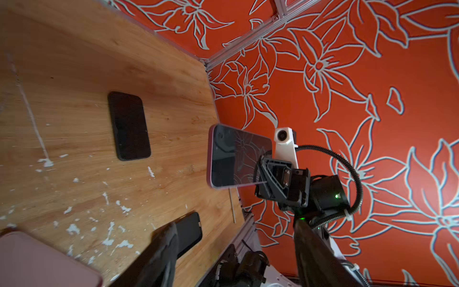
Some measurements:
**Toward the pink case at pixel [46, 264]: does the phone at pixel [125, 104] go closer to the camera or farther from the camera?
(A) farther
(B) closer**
B

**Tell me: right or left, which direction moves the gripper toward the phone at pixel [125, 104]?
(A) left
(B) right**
A

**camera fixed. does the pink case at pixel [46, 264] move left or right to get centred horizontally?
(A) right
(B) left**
A

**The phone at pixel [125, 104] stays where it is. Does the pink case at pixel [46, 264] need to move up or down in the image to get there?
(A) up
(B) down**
A

